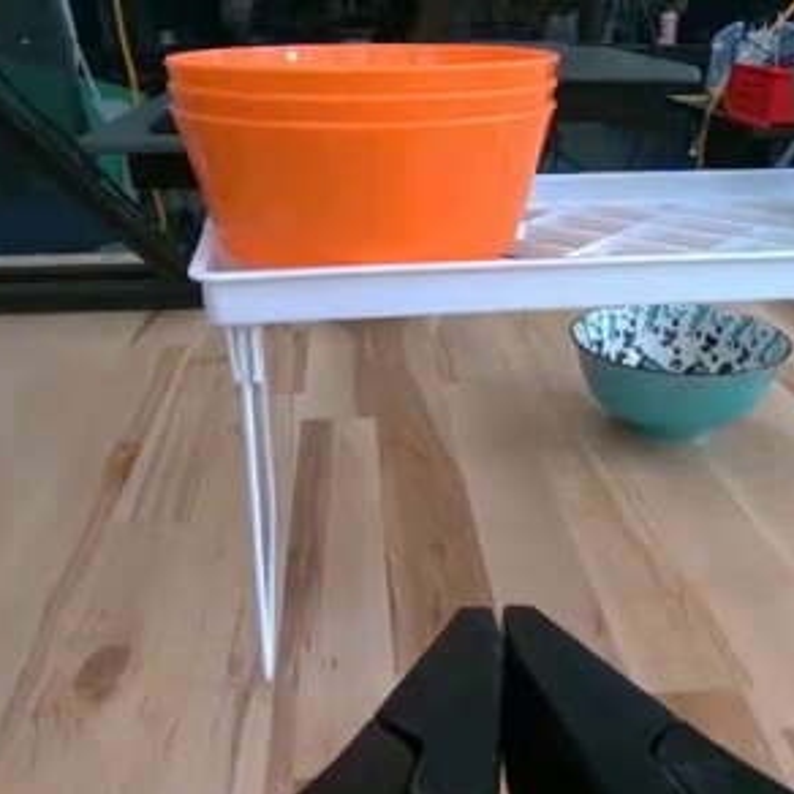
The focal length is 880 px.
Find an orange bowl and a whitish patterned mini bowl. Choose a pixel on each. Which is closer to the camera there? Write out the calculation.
Orange bowl: at (379, 191), depth ≈ 26.0 cm
Whitish patterned mini bowl: at (681, 379), depth ≈ 45.4 cm
Compare the depths: 26.0 < 45.4
Answer: orange bowl
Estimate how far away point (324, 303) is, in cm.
26.3
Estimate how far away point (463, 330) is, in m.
0.668
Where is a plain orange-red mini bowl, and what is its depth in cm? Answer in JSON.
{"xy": [444, 107], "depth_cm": 25.3}
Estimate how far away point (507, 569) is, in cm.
39.3
